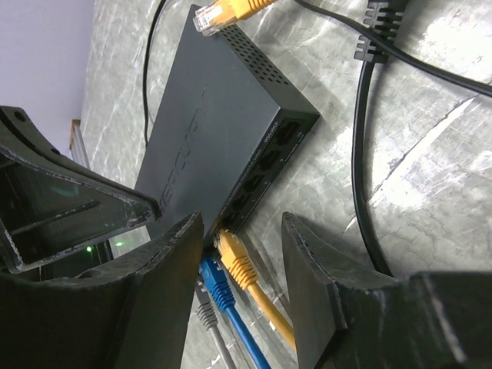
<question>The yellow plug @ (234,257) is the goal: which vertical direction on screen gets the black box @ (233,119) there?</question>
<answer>Down.</answer>
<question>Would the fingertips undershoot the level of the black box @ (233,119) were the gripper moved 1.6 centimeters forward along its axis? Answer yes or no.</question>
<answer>Yes.</answer>
